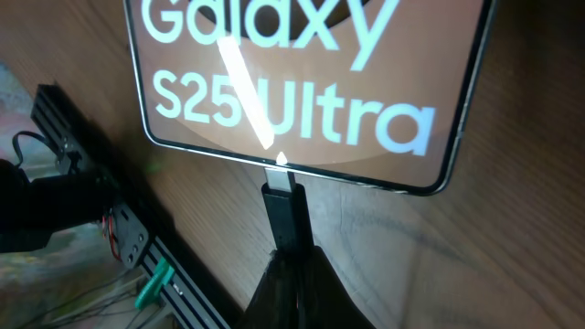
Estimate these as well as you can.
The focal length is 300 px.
<question>Tell me the distance from the camera to the point at 174,104. Round it. Spell it out.</question>
<answer>Eight centimetres</answer>
<question>What's the z-distance of the rail at 138,251 from the camera? Round it. Spell it out. If it isn't there, say "unknown".</question>
<answer>Thirty-four centimetres</answer>
